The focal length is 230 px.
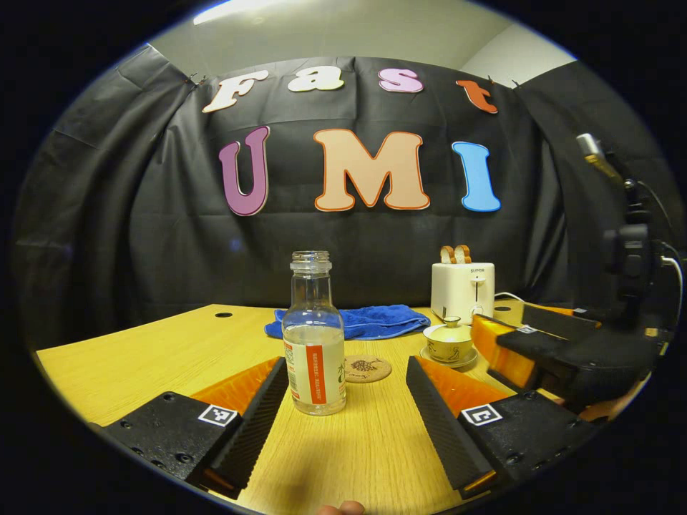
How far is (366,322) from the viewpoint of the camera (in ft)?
1.582

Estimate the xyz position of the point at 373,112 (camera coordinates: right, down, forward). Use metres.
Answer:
(0.099, -0.552, 0.618)

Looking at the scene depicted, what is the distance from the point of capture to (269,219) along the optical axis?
0.658 metres

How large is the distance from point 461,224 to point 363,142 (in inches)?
16.67

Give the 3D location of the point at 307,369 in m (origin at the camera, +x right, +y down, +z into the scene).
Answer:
(-0.034, 0.116, 0.184)

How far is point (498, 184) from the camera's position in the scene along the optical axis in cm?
61.6

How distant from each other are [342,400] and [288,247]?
1.763 feet

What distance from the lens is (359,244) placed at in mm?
650

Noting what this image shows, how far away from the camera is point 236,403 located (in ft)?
0.250

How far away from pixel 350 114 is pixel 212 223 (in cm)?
62.0

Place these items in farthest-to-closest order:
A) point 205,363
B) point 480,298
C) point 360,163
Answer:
point 360,163
point 480,298
point 205,363

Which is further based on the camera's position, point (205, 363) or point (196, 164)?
point (196, 164)

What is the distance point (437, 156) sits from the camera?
626 mm

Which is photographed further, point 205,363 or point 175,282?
point 175,282

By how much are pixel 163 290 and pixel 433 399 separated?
930 mm

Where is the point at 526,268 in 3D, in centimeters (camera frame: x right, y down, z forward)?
(63.6, 4.2, 60.9)

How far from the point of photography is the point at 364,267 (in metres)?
0.658

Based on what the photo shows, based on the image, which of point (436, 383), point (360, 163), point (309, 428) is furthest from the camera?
point (360, 163)

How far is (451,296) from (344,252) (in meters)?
0.327

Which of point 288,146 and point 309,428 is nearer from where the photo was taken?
point 309,428

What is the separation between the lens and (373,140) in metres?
0.618

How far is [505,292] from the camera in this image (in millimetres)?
623

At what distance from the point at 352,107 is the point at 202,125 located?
23.73 inches
